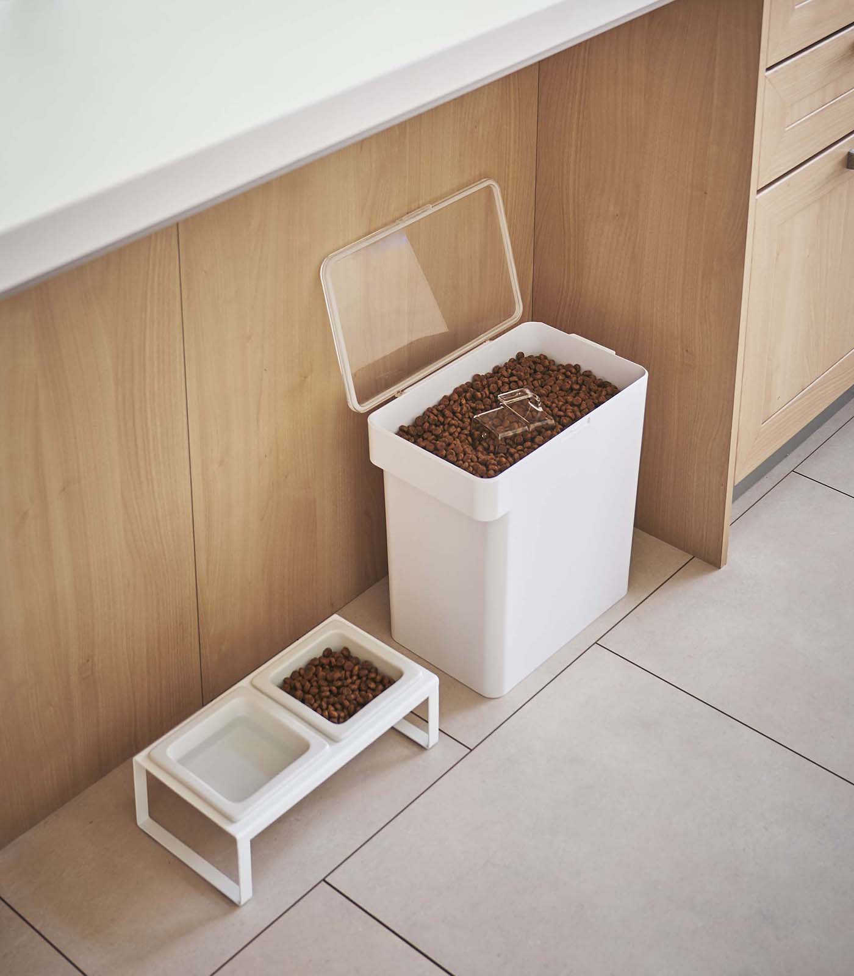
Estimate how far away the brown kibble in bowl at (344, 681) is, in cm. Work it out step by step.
Endpoints: (280, 688), (394, 680)
Physical span ≈ 16.1 cm
Apparent span = √((394 − 280)² + (688 − 680)²) = 114 px
Focal length ≈ 1200 px
Distance from the camera = focal length × physical span / apparent span = 1200 × 16.1 / 114 = 169.5 cm
